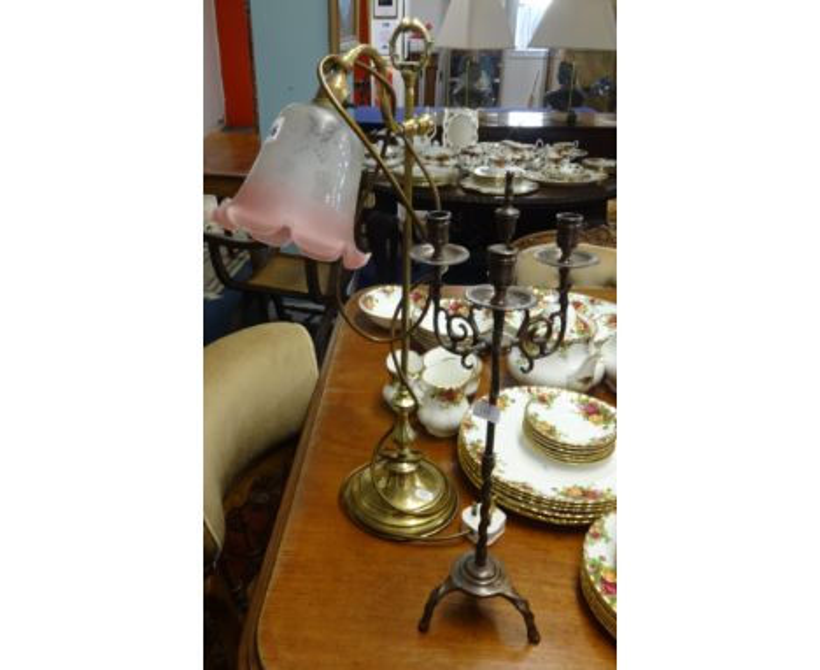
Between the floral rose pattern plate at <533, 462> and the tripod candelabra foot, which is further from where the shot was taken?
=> The floral rose pattern plate, it's more distant.
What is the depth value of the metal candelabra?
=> Close to 675 millimetres.
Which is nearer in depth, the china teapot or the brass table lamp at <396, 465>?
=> It looks like the brass table lamp is nearer.
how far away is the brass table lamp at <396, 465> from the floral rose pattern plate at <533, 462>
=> About 153 millimetres.
